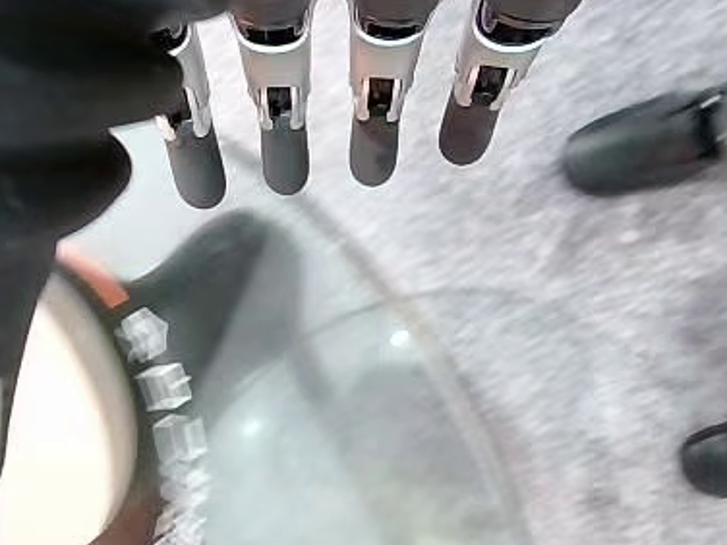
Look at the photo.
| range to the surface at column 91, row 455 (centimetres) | 28 |
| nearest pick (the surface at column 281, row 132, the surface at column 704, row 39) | surface at column 281, row 132 |
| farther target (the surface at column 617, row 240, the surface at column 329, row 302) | surface at column 329, row 302 |
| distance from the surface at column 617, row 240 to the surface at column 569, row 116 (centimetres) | 12 |
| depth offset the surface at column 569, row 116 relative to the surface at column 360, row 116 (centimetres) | 42 |
